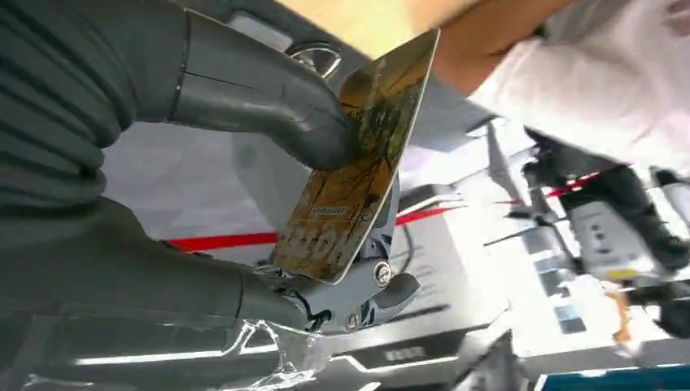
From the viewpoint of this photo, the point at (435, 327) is 17.2 ft away.
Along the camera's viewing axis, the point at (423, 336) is 17.6 ft out.
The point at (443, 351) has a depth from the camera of 16.8 ft.
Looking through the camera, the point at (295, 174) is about 4.3 ft away.
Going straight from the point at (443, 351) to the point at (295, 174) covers 15.6 ft.
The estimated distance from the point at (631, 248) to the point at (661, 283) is 0.6 ft.
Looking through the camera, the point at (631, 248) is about 4.5 ft away.
